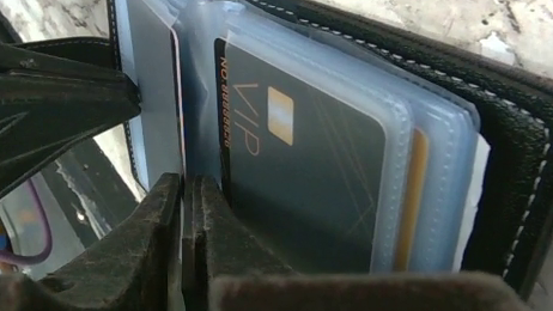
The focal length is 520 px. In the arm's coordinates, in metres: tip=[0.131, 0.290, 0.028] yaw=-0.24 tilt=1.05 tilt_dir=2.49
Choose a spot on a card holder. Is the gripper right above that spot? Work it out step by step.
Card holder: pixel (535, 116)
Going straight down, the gripper lands at: (234, 164)
Offset right in the image ≈ 0.076 m
Offset up in the image ≈ 0.055 m
Image right, in the arm's axes = (cos(yaw), sin(yaw)) = (cos(-0.24), sin(-0.24)) = (0.971, -0.238)
Image up, in the arm's axes = (-sin(yaw), cos(yaw)) = (0.238, 0.971)
Move = offset right × image right + offset up × image up = 0.076 × (0.971, -0.238) + 0.055 × (0.238, 0.971) = (0.087, 0.035) m
New position = tip + move = (0.131, 0.290) + (0.087, 0.035) = (0.218, 0.325) m
Length of the move = √(0.087² + 0.035²) = 0.094 m
Lined up (within 0.02 m)? 0.094 ≥ 0.02, so no
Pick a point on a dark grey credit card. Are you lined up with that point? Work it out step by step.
Dark grey credit card: pixel (302, 146)
Going straight down, the gripper lands at: (234, 164)
Offset right in the image ≈ 0.037 m
Offset up in the image ≈ 0.031 m
Image right, in the arm's axes = (cos(yaw), sin(yaw)) = (cos(-0.24), sin(-0.24)) = (0.971, -0.238)
Image up, in the arm's axes = (-sin(yaw), cos(yaw)) = (0.238, 0.971)
Move = offset right × image right + offset up × image up = 0.037 × (0.971, -0.238) + 0.031 × (0.238, 0.971) = (0.043, 0.021) m
New position = tip + move = (0.131, 0.290) + (0.043, 0.021) = (0.174, 0.311) m
Length of the move = √(0.043² + 0.021²) = 0.048 m
Lined up (within 0.02 m)? 0.048 ≥ 0.02, so no
